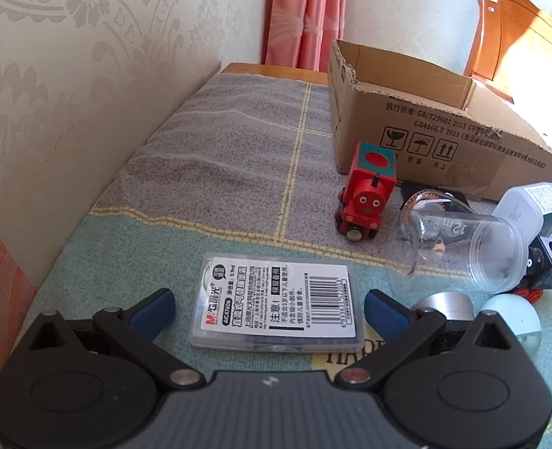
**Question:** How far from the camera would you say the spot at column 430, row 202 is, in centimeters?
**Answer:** That's 18.1cm.

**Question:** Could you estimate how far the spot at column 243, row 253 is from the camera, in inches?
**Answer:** 7.0in.

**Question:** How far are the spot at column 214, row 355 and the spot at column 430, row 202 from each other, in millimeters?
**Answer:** I get 168mm.

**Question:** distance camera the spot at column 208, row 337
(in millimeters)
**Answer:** Around 136mm.

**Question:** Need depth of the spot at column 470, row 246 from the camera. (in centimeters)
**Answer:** That's 14.6cm.

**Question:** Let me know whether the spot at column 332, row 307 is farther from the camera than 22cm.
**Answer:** no

